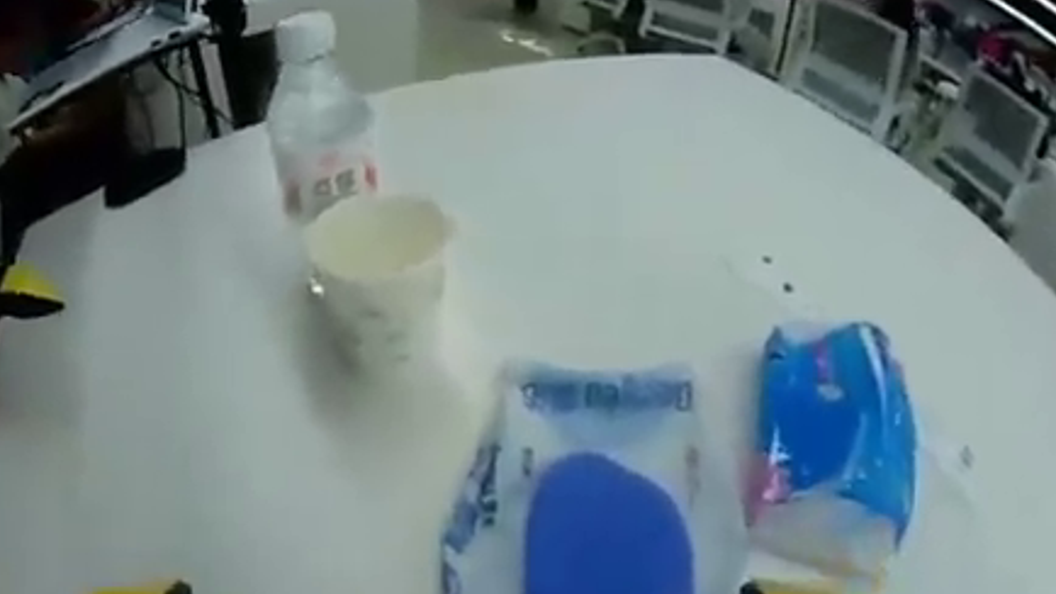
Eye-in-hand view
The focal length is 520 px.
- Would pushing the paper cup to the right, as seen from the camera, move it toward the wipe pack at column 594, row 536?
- yes
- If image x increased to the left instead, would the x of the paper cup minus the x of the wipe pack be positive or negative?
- positive
